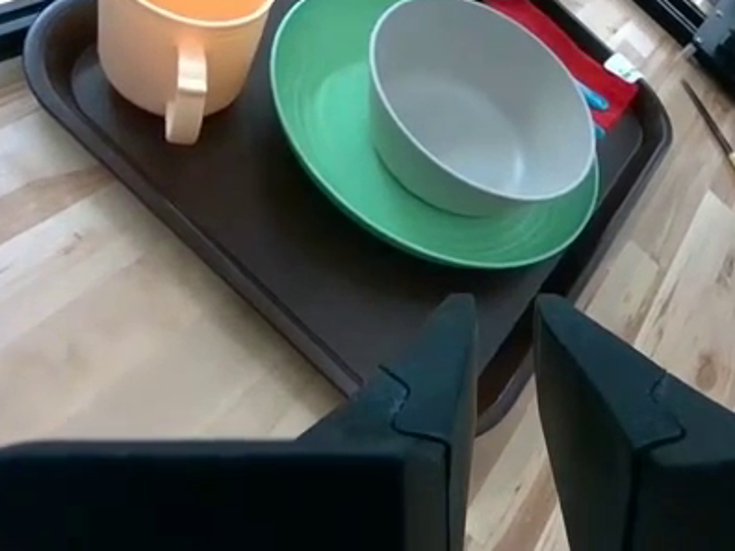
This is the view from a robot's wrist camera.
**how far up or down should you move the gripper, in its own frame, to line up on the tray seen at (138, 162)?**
0.028 metres down.

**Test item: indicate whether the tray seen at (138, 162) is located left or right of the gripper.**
Left.

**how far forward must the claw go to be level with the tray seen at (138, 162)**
0.233 metres.

